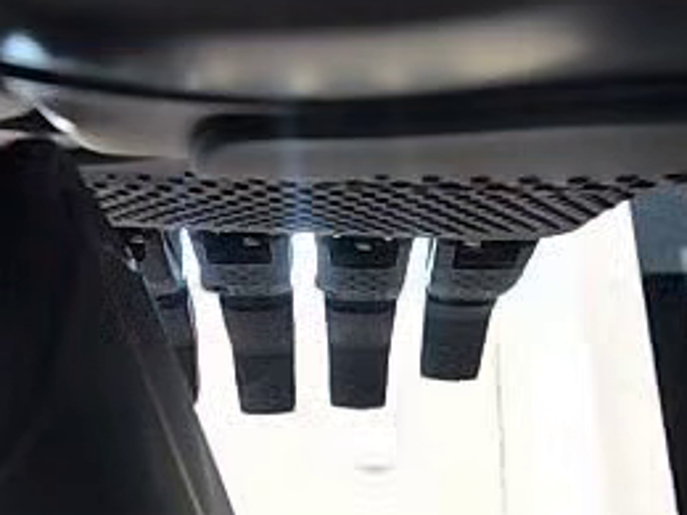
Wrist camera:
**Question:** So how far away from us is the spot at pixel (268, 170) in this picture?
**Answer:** 0.072 m

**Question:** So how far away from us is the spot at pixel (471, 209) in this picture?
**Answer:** 0.097 m

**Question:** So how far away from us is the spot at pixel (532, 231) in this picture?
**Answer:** 0.105 m

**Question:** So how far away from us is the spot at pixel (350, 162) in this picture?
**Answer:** 0.073 m

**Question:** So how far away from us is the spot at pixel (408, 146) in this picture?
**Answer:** 0.071 m

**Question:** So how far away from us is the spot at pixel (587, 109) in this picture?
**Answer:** 0.066 m

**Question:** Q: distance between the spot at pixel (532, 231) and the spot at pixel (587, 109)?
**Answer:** 0.041 m

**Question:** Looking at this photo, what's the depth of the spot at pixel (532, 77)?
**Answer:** 0.063 m

